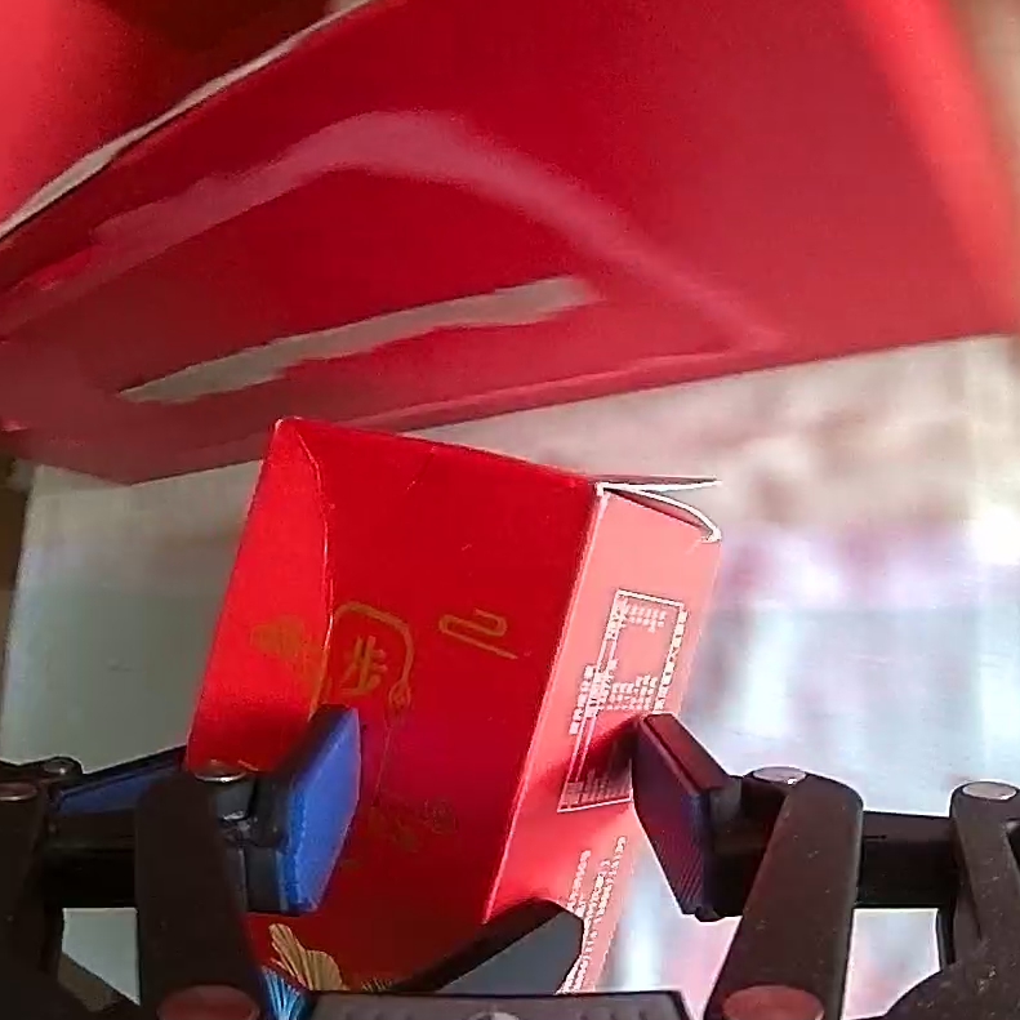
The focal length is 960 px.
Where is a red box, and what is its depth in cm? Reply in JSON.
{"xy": [498, 611], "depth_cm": 12.0}
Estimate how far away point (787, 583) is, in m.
0.17
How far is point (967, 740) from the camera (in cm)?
14.1
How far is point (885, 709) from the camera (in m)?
0.15
